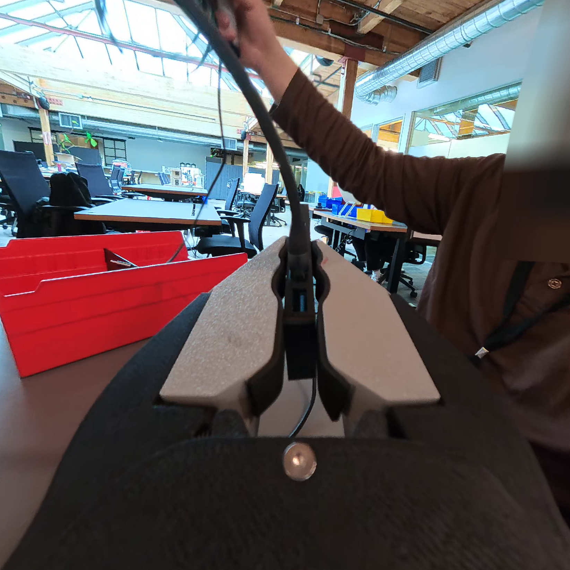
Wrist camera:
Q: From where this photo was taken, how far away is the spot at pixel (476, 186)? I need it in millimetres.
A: 397 mm.
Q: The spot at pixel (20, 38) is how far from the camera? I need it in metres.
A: 4.902 m.
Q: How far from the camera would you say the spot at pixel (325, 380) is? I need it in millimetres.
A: 74 mm.
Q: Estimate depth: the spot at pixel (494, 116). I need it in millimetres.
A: 3273 mm.
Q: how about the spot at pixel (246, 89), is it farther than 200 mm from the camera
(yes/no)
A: No.
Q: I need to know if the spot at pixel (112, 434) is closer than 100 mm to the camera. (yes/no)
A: Yes.
